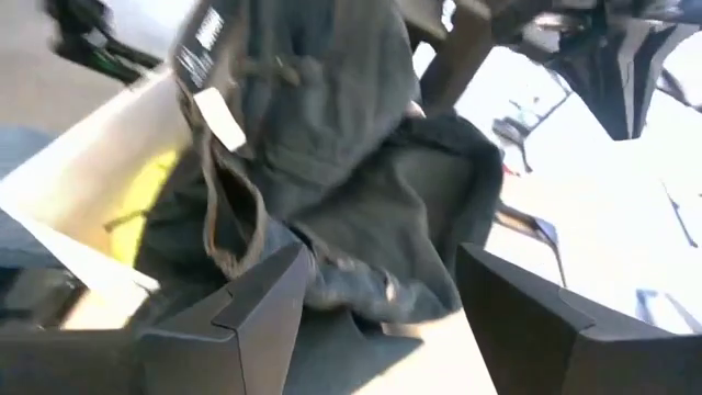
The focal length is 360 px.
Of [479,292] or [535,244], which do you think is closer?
[479,292]

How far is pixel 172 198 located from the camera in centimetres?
33.3

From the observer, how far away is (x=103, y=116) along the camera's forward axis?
32.8 centimetres

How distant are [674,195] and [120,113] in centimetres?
392.9

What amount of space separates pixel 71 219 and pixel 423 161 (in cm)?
35.5

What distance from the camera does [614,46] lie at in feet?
0.731

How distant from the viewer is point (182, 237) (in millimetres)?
315

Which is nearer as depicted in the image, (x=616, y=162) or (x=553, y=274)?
(x=553, y=274)

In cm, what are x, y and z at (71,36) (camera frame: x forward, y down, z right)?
(55.1, -25.5, -43.8)

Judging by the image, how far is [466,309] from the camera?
3.82 inches

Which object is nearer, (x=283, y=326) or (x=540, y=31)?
(x=283, y=326)

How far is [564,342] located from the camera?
60mm

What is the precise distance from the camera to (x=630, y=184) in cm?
280.2

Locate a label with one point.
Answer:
(221, 119)

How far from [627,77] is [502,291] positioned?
0.237 metres

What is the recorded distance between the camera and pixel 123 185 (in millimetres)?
385

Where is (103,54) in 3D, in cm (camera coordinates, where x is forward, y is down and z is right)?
(57.5, -23.7, -40.5)

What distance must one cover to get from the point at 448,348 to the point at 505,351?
526mm
